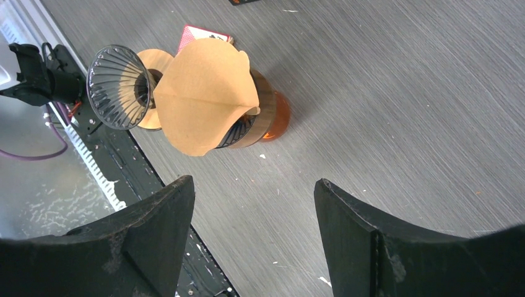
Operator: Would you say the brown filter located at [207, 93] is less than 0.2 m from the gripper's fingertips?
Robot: yes
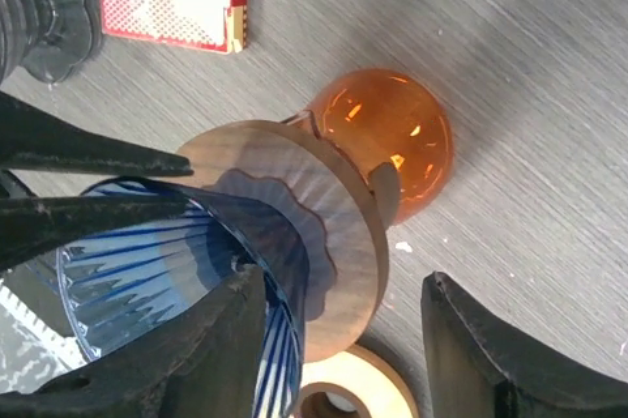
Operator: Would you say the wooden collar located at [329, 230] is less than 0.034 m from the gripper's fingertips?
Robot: no
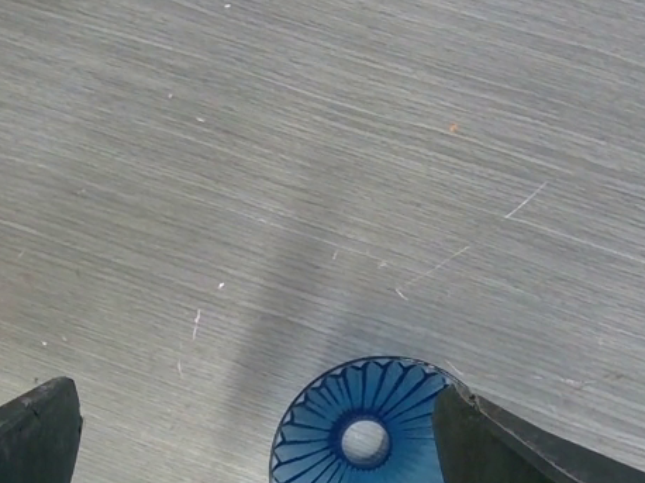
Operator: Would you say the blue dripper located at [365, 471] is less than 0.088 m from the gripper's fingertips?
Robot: no
